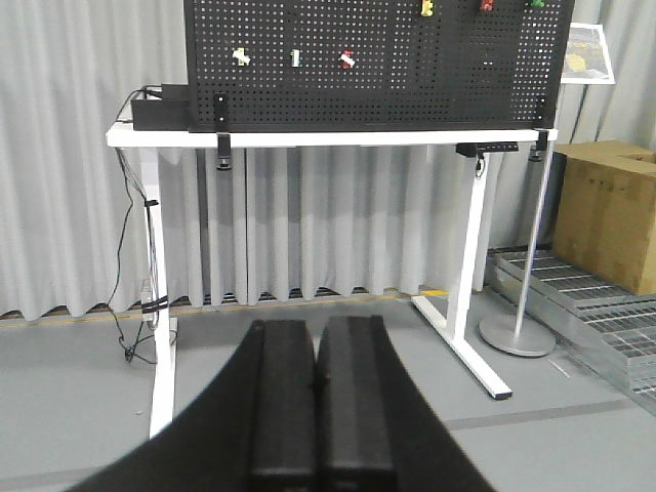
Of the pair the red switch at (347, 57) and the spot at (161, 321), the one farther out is the spot at (161, 321).
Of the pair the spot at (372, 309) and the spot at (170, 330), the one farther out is the spot at (372, 309).
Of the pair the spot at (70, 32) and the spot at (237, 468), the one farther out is the spot at (70, 32).
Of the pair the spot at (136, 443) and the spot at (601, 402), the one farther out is the spot at (601, 402).
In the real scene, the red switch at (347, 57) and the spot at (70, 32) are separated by 1.04 meters, point to point.
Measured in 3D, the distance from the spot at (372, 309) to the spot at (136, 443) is 1.07 meters.
